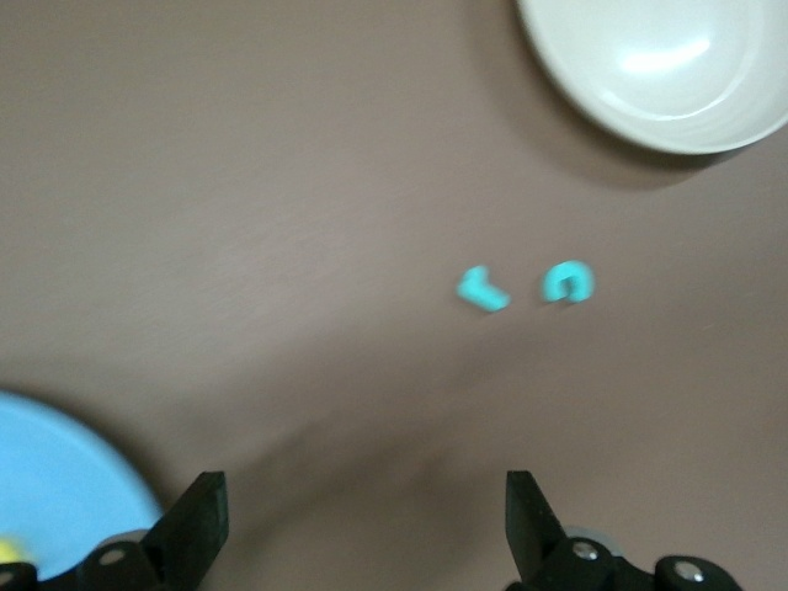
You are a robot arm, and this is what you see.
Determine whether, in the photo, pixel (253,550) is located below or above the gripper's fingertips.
Below
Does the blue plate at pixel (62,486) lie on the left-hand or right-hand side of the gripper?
Left
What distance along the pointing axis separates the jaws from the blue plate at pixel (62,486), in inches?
Roughly 1.9 in
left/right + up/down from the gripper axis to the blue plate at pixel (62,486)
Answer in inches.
Left by 5.6 in, down by 1.1 in
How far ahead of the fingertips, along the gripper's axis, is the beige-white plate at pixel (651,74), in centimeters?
Roughly 13.2 cm
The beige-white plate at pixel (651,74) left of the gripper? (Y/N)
N
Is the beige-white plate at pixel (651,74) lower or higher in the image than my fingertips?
Higher
